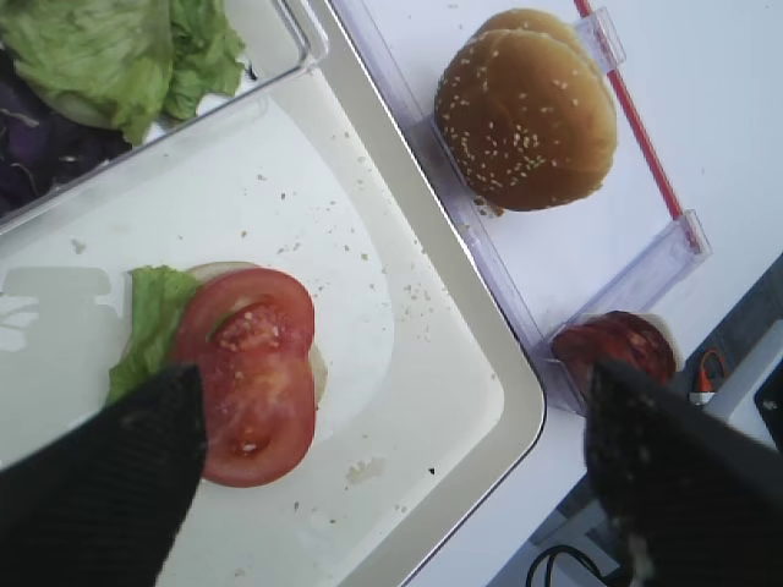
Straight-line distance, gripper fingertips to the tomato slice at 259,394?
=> The gap is 14.6 centimetres.
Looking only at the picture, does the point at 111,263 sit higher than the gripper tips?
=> Yes.
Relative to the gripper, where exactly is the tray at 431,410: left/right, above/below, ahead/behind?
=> 2.2 centimetres right, 12.1 centimetres down and 17.0 centimetres forward, gripper frame.
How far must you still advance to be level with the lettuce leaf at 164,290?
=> Something like 11.8 centimetres.
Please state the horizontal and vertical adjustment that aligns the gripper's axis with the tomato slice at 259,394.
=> The alignment correction needed for the tomato slice at 259,394 in gripper coordinates is 5.6 centimetres left and 7.3 centimetres down.
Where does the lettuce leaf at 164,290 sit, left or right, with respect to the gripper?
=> That's left.
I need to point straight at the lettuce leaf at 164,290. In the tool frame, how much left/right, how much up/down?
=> To center the lettuce leaf at 164,290 on the tool axis, the gripper moves 9.1 centimetres left and 2.7 centimetres down.
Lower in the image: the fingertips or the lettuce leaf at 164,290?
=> In the image, the fingertips appear lower than the lettuce leaf at 164,290.
